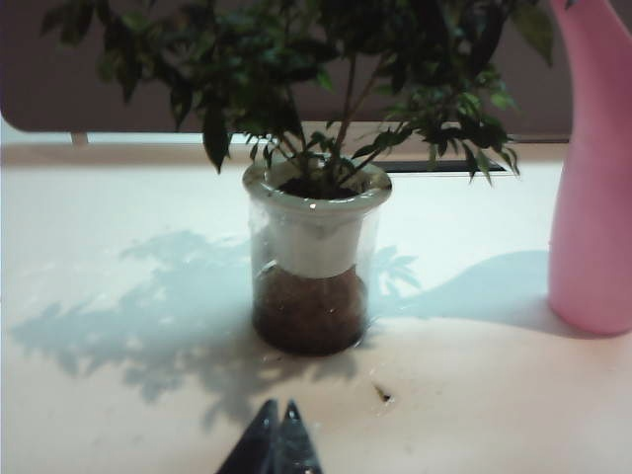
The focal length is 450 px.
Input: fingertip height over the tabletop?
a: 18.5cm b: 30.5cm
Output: a
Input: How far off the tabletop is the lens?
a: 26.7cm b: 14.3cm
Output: a
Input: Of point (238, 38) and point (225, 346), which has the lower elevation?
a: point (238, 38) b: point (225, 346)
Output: b
